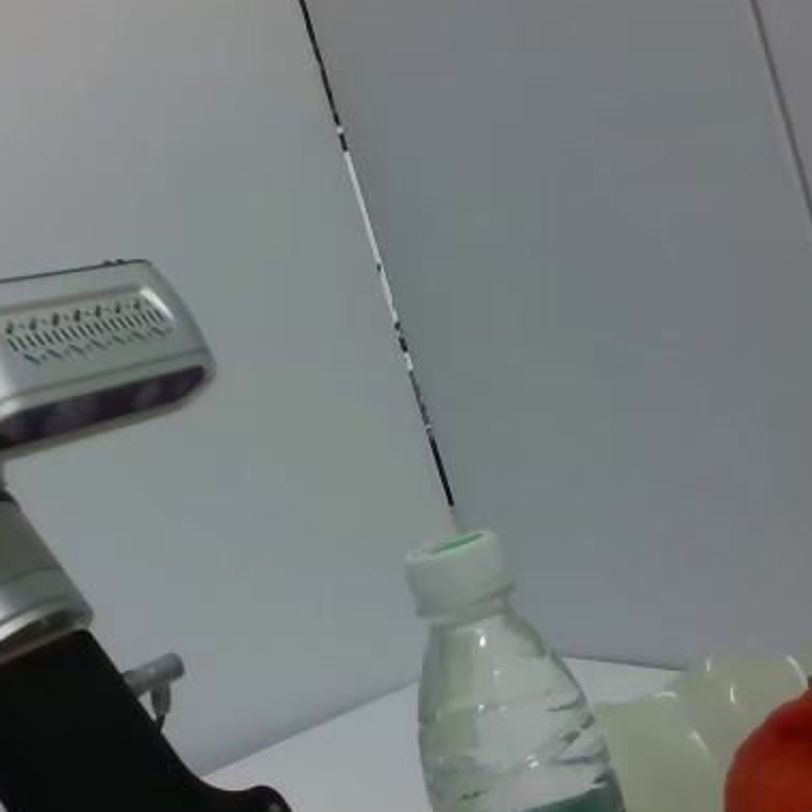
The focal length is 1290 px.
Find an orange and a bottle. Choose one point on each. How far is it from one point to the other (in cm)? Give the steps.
Orange: pixel (810, 774), depth ≈ 46.8 cm
Bottle: pixel (515, 774), depth ≈ 39.8 cm
Gap in the image plane ≈ 11.7 cm
Depth gap = 46.8 - 39.8 = 7.0 cm
Straight-line distance = √(gap in the image plane² + depth gap²) = √(11.7² + 7.0²) = 13.6 cm
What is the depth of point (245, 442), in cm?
93.6
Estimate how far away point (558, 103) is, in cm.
75.9
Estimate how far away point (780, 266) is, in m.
0.652
